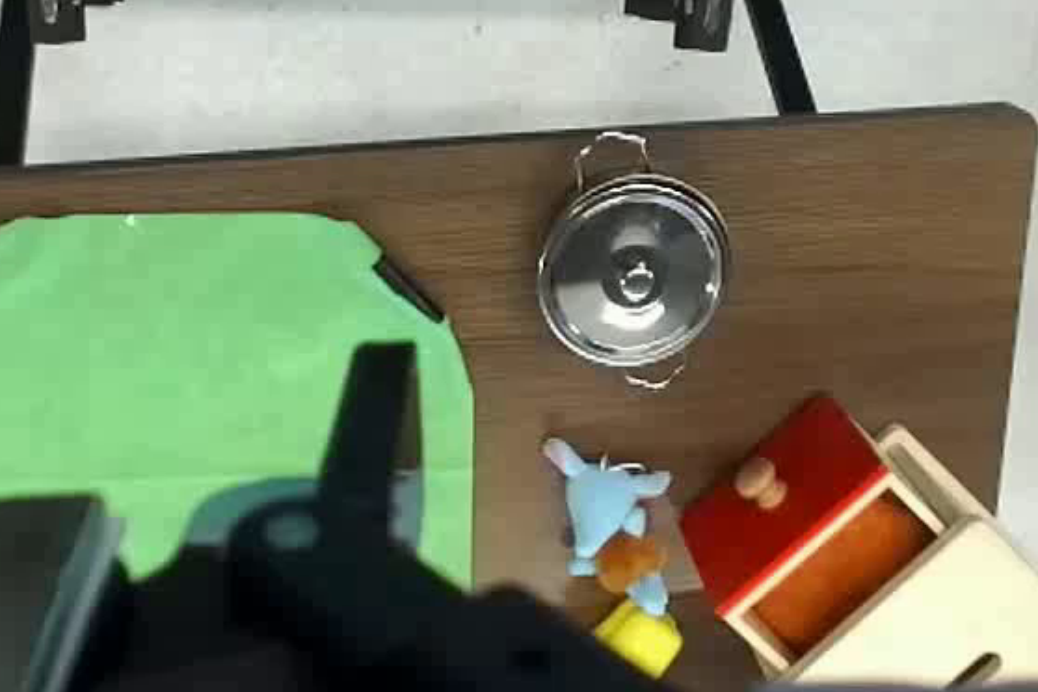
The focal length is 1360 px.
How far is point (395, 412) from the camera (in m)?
0.136
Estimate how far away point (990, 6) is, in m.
1.549
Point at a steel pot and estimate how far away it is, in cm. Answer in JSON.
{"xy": [635, 255], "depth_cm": 67.1}
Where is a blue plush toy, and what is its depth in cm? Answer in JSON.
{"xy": [611, 488], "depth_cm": 72.1}
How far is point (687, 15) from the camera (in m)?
0.664
